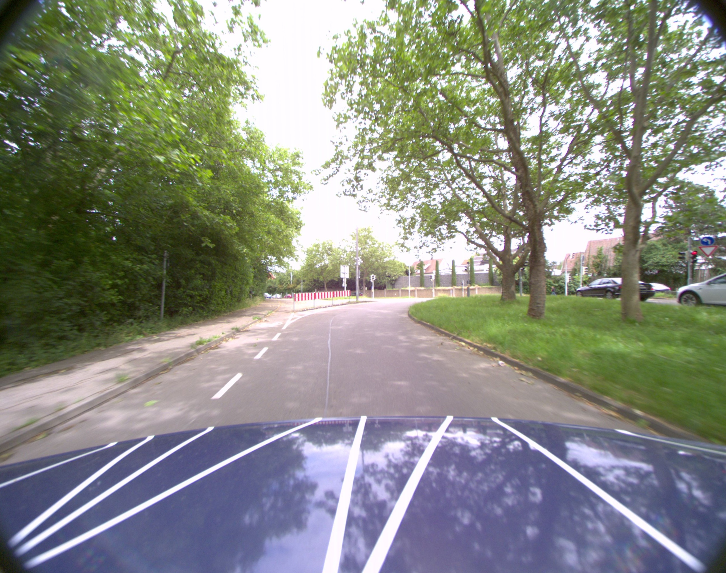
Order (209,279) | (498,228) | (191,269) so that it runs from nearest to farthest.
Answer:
(191,269)
(209,279)
(498,228)

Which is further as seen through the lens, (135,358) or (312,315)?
(312,315)

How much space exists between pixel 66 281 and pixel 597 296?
69.4ft

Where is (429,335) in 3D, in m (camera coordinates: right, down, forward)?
(2.04, 1.44, 8.00)

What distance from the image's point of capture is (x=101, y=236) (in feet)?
20.2

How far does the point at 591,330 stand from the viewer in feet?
23.9

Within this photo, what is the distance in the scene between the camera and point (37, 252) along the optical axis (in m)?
5.61

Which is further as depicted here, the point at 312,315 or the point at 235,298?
the point at 235,298

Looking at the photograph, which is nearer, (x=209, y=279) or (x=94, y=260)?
(x=94, y=260)

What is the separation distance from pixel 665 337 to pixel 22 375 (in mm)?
13522

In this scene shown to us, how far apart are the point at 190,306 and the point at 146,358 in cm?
603

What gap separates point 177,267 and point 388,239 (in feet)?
130

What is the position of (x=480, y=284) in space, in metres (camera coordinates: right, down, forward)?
(22.23, -0.99, 48.84)

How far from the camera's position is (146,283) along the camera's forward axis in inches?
307

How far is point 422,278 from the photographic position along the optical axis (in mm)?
54899

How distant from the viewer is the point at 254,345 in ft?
24.3

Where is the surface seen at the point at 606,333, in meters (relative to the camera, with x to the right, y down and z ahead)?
(6.46, 1.19, 6.82)

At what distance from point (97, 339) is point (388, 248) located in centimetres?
3924

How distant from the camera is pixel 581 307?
10.9 meters

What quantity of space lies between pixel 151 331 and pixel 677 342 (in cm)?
1379

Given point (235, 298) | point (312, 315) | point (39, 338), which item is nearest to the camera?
point (39, 338)

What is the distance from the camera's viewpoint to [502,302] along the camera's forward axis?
1424 cm

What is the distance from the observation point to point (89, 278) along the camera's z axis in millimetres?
6403
